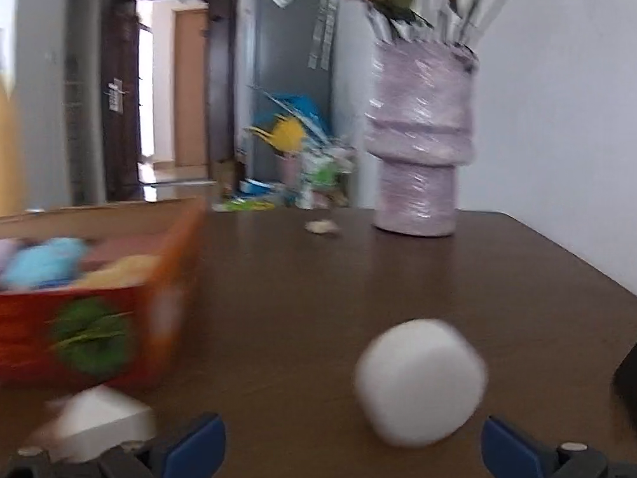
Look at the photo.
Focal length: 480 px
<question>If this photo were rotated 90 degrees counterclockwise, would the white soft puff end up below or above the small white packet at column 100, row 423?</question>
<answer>above</answer>
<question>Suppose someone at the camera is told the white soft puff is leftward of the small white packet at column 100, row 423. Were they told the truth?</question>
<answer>no</answer>
